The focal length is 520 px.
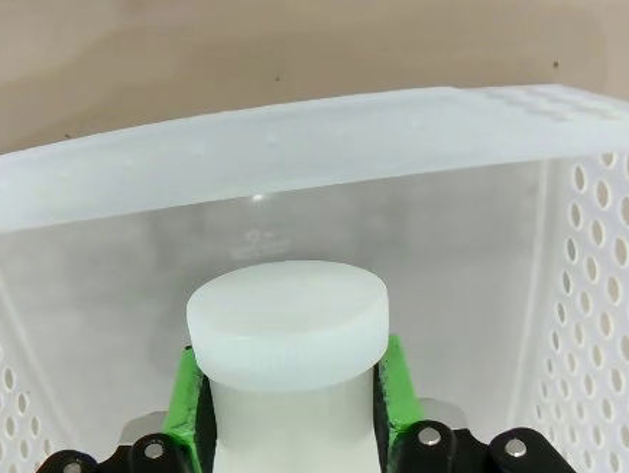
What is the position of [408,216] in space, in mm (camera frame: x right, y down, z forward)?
(29, -6, 157)

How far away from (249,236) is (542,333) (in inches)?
4.33

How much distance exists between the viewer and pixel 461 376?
0.188 metres

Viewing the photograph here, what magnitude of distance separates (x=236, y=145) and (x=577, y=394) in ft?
0.479

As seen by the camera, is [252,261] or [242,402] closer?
[242,402]

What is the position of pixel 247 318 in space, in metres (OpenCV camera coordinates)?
(-0.016, 0.020, 0.123)

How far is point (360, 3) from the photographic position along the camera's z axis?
0.129m

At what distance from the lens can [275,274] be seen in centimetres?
14.4

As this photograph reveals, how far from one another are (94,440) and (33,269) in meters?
0.080

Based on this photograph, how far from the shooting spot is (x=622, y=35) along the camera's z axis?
136 mm

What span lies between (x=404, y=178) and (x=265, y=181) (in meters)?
0.088

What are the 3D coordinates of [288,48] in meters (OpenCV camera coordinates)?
(-0.007, -0.050, 0.133)

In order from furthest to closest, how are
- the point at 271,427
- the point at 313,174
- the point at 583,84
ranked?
the point at 583,84 → the point at 271,427 → the point at 313,174

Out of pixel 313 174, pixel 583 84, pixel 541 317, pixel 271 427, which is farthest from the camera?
pixel 541 317

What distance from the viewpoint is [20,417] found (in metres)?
0.158

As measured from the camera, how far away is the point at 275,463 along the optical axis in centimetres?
12.3

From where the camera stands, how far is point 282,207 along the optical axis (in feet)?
0.500

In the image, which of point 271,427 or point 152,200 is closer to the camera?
point 152,200

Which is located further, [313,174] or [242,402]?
[242,402]

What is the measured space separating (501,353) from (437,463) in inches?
4.05

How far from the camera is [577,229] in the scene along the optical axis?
0.147 meters

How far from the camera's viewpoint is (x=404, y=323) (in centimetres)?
17.4
